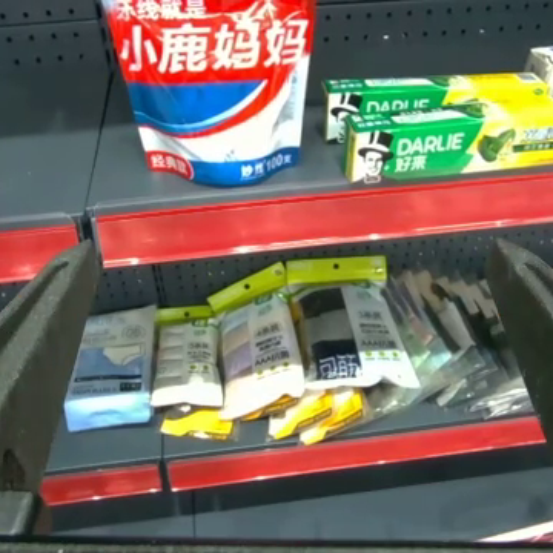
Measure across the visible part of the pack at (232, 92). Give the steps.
Real size: about 12.9 cm
Edges: (129, 92), (304, 92)
Size in pixels = 304 - 129 = 175 px
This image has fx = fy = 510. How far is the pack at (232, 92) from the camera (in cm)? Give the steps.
Distance from the camera = focal length * real size / size in pixels = 510 * 12.9 / 175 = 37.6 cm
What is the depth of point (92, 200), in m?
0.395
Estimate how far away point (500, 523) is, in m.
1.034
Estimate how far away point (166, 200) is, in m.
0.387
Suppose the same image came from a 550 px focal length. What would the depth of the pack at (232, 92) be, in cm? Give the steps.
Distance from the camera = focal length * real size / size in pixels = 550 * 12.9 / 175 = 40.5 cm
